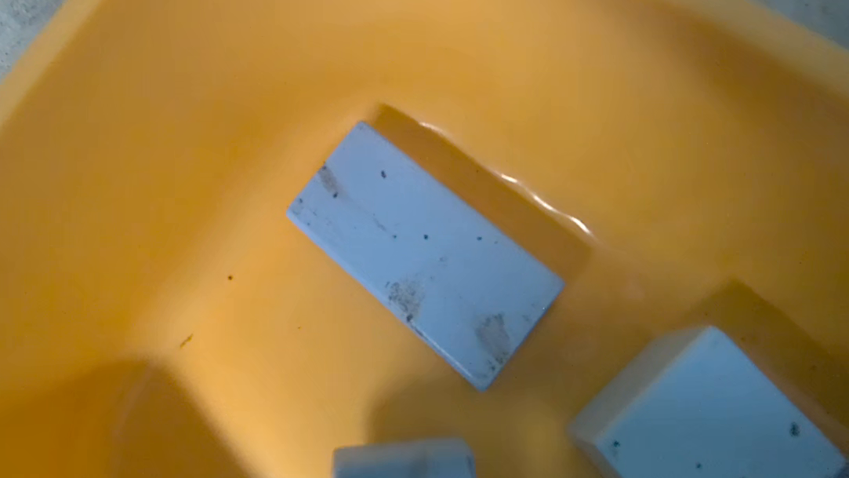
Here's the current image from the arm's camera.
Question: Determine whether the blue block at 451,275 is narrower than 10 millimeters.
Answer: No.

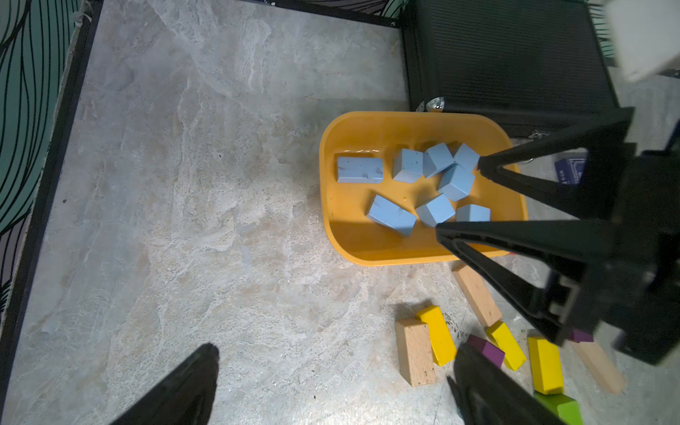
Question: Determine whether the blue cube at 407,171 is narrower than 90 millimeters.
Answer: Yes.

